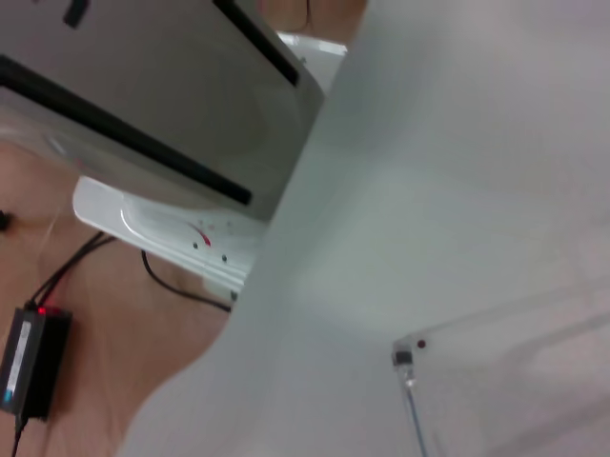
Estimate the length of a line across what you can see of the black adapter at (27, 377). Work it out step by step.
Actual size ≈ 21.0 cm
Endpoints: (17, 417), (45, 307)
Size in pixels = √((45 - 17)² + (417 - 307)²) = 114 px
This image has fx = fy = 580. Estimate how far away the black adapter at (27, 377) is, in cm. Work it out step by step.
Distance from the camera = focal length · actual size / size in pixels = 580 · 21.0 / 114 = 106.8 cm
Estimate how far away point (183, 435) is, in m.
0.254
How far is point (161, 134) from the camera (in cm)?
49.3
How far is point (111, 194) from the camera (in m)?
0.920
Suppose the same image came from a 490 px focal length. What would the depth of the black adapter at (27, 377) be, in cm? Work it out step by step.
Distance from the camera = focal length · actual size / size in pixels = 490 · 21.0 / 114 = 90.3 cm
